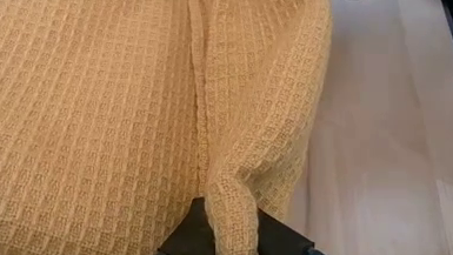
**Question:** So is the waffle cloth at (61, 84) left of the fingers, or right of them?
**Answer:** left

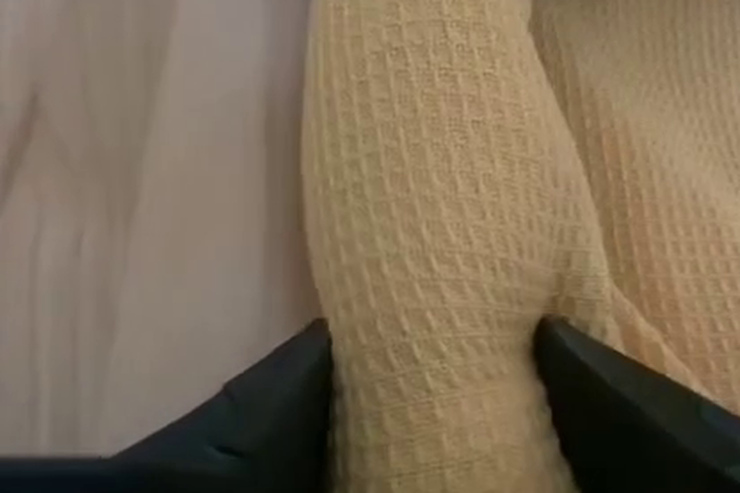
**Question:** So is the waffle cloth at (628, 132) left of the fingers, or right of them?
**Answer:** right

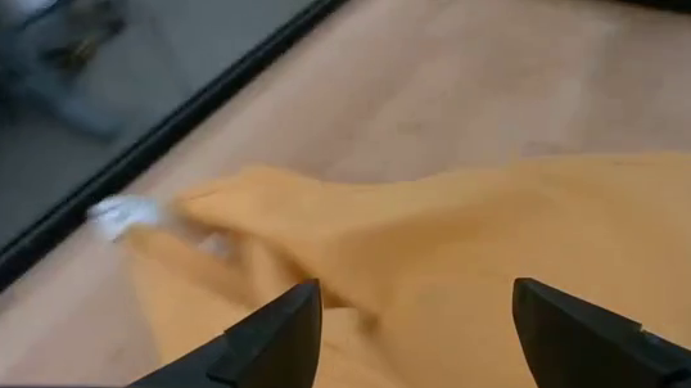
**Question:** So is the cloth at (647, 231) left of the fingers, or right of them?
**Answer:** right

